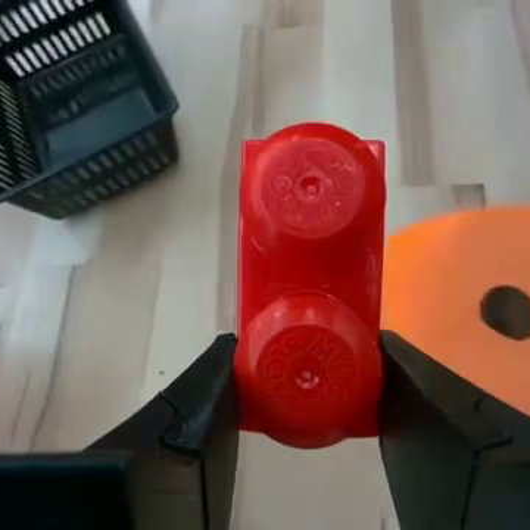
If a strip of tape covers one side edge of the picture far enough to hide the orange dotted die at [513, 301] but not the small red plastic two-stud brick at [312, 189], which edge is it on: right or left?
right
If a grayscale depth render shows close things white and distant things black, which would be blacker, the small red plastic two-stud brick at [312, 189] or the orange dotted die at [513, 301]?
the orange dotted die
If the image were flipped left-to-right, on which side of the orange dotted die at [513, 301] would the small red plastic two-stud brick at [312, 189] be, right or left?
right
